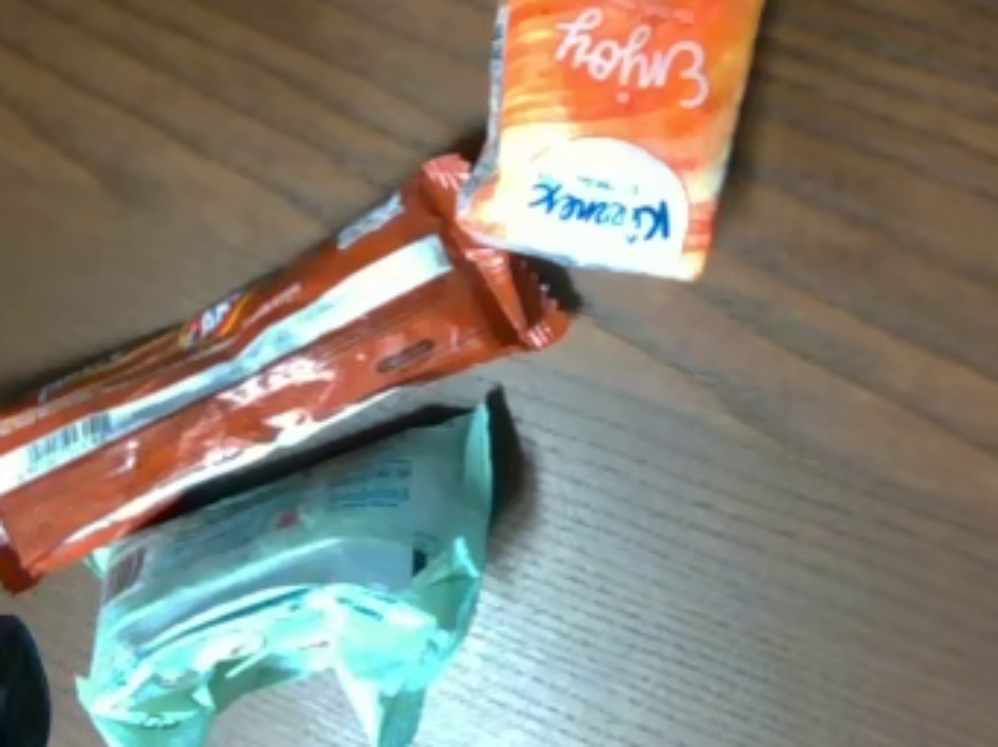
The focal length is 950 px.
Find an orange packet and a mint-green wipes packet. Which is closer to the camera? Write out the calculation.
Orange packet: pixel (627, 24), depth ≈ 18.4 cm
Mint-green wipes packet: pixel (314, 578), depth ≈ 20.5 cm
Depths: 18.4 < 20.5
Answer: orange packet
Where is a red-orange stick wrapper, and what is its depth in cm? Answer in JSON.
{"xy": [405, 303], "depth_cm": 21.7}
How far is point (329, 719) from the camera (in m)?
0.267
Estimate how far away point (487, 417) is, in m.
0.234
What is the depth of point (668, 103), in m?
0.187
